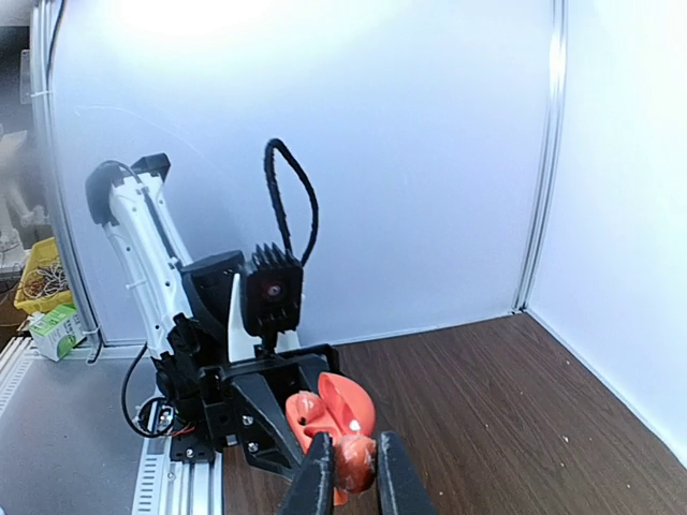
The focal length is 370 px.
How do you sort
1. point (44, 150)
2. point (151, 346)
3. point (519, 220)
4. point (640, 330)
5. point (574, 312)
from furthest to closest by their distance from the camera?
point (519, 220) → point (574, 312) → point (640, 330) → point (44, 150) → point (151, 346)

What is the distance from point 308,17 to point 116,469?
77.2 cm

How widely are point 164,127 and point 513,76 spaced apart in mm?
678

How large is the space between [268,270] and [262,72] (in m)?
0.47

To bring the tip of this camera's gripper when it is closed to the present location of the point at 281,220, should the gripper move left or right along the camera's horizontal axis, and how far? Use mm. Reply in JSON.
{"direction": "left", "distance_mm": 47}

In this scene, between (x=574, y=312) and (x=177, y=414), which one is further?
(x=574, y=312)

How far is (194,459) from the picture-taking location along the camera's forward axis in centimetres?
43.3

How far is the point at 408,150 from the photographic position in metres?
0.66

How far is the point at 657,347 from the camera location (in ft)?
1.57

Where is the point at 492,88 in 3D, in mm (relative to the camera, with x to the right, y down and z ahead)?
(289, -336, 643)

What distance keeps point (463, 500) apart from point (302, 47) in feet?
2.38

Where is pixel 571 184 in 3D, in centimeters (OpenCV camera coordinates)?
(48.8, -15.7, 68.7)

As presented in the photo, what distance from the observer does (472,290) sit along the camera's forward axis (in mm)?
831

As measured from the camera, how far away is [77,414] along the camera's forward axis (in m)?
0.47

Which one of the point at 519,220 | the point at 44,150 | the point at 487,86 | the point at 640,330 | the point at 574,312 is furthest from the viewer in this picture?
the point at 519,220

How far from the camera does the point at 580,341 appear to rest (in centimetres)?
67.8

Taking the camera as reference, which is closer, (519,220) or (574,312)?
(574,312)

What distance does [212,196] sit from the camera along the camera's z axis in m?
0.60

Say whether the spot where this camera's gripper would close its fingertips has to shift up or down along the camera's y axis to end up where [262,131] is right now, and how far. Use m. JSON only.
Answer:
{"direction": "up", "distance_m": 0.264}

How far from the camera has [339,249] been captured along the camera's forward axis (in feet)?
2.31

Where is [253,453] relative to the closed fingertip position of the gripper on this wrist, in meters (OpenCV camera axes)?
(-0.061, 0.069, 0.108)

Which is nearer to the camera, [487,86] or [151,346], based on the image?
[151,346]

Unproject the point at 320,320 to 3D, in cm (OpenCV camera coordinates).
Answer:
(-6.0, 13.6, 75.7)

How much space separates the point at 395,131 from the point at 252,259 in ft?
1.68

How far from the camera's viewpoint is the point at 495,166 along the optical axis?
71.7 centimetres

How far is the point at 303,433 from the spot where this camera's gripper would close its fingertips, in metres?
0.08

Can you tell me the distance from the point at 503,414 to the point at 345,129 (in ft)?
1.84
